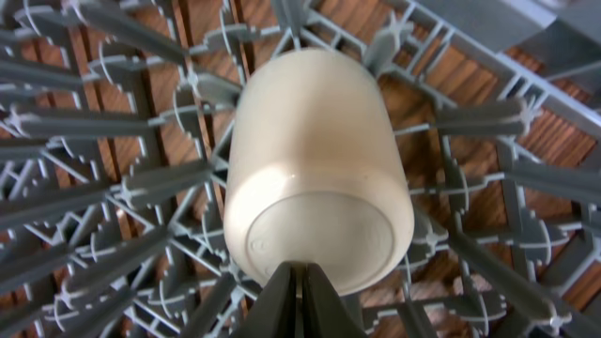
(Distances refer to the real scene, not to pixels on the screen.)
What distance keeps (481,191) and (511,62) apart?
7.7 cm

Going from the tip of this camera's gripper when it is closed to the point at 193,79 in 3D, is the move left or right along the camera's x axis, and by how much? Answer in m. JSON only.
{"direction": "left", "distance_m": 0.037}

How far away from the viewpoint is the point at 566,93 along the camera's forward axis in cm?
17.4

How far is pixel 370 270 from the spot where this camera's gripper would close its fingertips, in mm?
26

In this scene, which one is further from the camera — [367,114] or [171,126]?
[171,126]

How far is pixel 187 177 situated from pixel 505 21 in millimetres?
173

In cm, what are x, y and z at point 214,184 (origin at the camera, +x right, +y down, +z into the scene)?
(-5.4, 1.1, 19.9)

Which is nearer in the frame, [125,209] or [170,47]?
[170,47]

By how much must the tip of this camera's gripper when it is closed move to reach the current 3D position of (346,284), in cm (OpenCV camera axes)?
(1.7, 0.5, 1.0)

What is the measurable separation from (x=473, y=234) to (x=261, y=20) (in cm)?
18.8

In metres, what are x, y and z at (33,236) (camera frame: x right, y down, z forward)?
(-0.191, 0.049, 0.218)

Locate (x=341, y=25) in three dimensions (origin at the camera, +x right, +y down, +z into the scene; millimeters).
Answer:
(27, -89, 189)

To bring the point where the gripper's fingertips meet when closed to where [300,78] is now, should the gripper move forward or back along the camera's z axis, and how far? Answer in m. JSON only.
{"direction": "forward", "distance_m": 0.021}

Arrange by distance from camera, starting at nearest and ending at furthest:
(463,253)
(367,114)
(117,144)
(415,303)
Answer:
(367,114) < (463,253) < (415,303) < (117,144)

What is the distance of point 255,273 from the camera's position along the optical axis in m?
0.106

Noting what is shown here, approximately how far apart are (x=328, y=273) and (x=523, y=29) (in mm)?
142

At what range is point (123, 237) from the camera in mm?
221

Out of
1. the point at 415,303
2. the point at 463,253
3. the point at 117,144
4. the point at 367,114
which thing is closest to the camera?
the point at 367,114

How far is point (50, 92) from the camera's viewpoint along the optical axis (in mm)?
207

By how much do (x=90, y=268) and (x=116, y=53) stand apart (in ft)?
0.404

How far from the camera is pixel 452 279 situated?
0.203 m

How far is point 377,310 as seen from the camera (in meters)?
0.193

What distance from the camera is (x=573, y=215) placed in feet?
0.607

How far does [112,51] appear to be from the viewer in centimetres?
17.9

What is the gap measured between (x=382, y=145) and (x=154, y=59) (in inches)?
6.30

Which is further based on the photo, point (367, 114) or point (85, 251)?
point (85, 251)

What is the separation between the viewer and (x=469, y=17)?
0.510 feet
